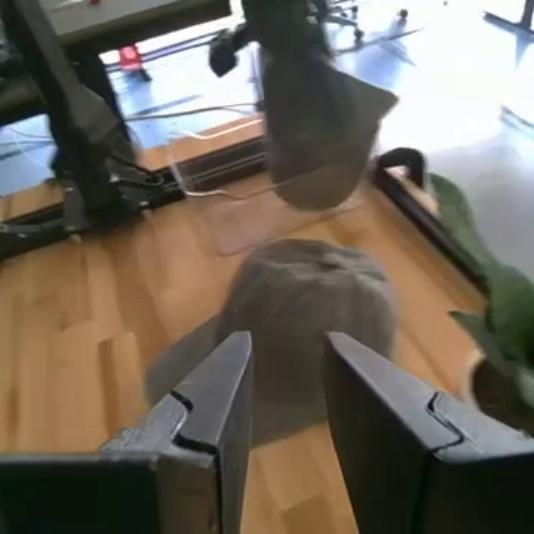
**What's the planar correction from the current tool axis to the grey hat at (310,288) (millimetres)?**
right: 42 millimetres and down: 108 millimetres

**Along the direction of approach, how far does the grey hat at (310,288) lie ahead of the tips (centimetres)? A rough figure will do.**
~29 centimetres

